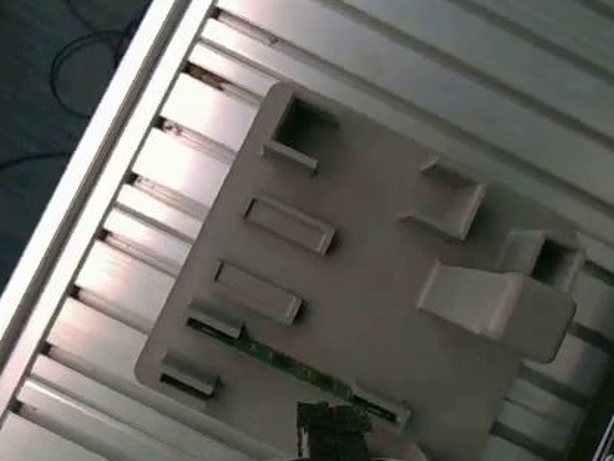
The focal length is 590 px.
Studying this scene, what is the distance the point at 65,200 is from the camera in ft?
1.19

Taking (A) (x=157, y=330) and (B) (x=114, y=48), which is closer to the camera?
(A) (x=157, y=330)

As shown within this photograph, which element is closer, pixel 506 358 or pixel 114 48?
pixel 506 358

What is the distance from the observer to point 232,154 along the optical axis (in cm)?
37.4

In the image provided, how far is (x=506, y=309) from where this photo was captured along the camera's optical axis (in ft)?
0.76

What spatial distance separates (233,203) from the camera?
0.36 meters

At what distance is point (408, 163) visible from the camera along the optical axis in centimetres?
36.9

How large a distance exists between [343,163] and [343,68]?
0.06m

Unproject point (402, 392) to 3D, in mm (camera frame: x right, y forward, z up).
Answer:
(59, 370, -100)

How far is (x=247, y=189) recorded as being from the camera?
36.3 cm

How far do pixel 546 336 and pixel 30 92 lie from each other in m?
1.20

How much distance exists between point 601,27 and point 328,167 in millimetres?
205

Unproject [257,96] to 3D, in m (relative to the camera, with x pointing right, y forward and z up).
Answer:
(-0.032, 0.376, 0.087)

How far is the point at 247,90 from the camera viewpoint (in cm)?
37.4

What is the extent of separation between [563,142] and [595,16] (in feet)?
0.28

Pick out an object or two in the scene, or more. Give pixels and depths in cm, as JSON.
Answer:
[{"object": "grey holder plate", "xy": [372, 244], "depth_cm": 36.7}]

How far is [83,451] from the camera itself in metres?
0.37
